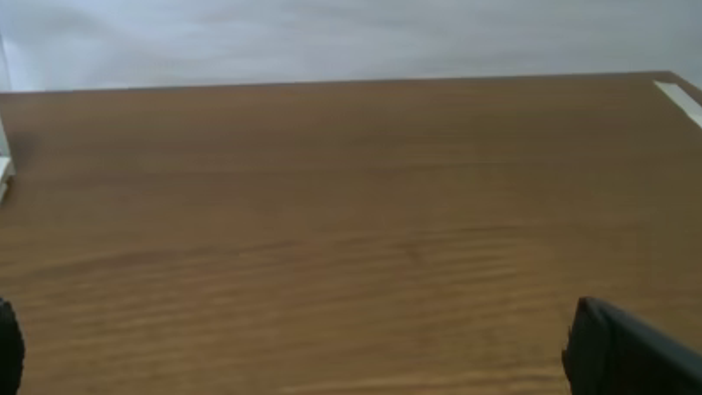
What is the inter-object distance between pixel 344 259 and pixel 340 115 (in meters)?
0.209

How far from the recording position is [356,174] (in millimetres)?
494

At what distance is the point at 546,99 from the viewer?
0.639 metres

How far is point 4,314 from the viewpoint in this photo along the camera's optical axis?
90 millimetres

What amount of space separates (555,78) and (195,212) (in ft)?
1.536

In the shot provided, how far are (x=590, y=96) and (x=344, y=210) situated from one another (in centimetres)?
36.2

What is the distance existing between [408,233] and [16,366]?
35.6 cm

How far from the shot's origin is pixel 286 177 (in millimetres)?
480

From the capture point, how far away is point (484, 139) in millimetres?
559

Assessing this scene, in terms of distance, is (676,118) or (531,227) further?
(676,118)

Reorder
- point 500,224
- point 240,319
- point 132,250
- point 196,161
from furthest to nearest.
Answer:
point 196,161 > point 500,224 > point 132,250 > point 240,319

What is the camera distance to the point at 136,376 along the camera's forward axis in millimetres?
314

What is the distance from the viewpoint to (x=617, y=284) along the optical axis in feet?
1.362

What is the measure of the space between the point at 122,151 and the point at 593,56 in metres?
0.547

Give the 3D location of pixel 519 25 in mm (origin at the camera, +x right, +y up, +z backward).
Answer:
(187, 194, -642)

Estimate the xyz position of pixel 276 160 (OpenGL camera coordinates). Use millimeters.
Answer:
(-67, 34, -500)

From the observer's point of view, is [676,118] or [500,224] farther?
[676,118]

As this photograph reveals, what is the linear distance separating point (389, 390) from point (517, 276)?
13.7 cm

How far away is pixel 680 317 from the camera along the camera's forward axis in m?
0.396

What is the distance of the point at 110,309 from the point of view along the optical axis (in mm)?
349

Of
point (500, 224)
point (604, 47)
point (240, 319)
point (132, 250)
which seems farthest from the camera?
point (604, 47)

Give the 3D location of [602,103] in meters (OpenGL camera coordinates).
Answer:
(0.273, 0.105, -0.642)

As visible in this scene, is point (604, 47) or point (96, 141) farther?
point (604, 47)
